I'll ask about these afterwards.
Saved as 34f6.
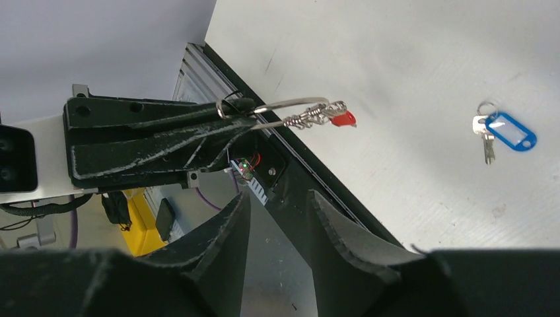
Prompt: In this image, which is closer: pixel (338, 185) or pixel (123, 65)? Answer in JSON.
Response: {"answer": "pixel (338, 185)"}

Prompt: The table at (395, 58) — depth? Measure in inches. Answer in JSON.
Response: {"answer_in": 14}

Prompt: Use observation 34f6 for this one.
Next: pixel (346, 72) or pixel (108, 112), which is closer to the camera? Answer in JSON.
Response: {"answer": "pixel (108, 112)"}

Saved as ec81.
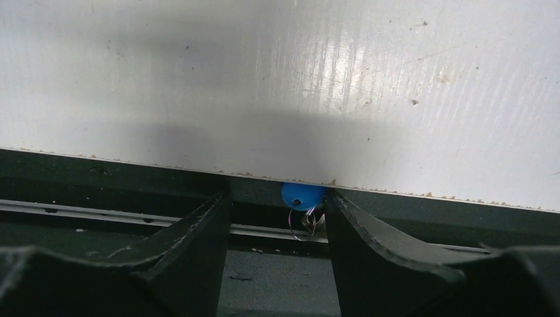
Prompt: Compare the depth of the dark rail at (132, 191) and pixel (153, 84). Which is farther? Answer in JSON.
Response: {"answer": "dark rail at (132, 191)"}

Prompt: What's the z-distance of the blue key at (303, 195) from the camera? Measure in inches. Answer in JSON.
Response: {"answer_in": 5}

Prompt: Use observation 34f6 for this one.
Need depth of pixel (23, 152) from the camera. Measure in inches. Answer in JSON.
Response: {"answer_in": 7}

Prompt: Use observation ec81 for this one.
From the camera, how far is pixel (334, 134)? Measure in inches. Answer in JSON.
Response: {"answer_in": 5}

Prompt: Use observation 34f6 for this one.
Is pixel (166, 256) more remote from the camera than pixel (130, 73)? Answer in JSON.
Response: {"answer": false}

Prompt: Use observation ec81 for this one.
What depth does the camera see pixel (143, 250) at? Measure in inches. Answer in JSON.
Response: {"answer_in": 3}

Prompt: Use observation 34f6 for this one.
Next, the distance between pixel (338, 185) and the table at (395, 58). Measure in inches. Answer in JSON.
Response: {"answer_in": 8}

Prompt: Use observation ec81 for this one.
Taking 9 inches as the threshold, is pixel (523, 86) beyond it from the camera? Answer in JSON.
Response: {"answer": false}

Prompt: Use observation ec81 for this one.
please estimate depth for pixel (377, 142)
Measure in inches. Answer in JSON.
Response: {"answer_in": 5}

